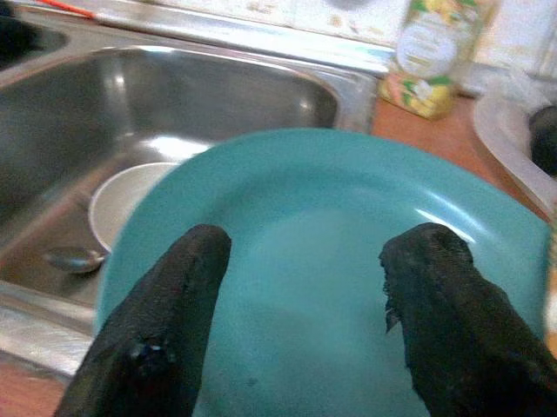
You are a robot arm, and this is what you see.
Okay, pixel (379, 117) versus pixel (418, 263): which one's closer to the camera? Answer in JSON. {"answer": "pixel (418, 263)"}
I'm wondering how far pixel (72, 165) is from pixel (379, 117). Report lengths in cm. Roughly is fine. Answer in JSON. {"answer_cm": 38}
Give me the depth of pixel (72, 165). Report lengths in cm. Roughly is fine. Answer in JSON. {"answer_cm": 45}
